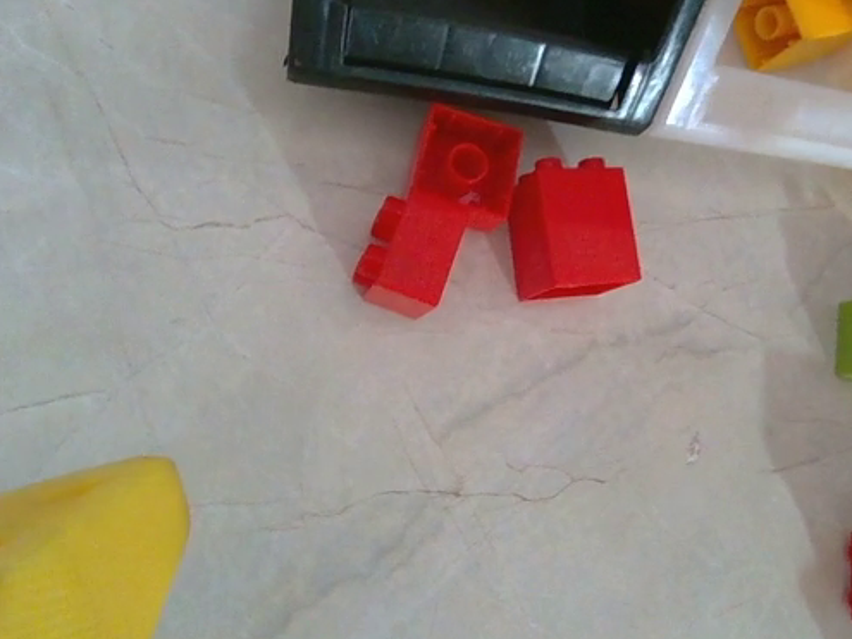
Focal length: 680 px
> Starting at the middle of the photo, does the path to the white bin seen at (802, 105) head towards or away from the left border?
away from
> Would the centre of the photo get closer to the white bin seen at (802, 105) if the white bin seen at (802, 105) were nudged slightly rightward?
no
